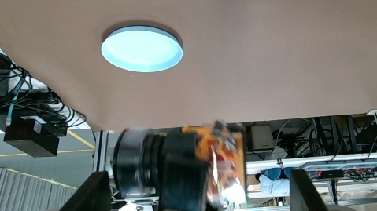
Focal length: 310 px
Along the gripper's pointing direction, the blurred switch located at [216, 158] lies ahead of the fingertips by 9.9 cm.
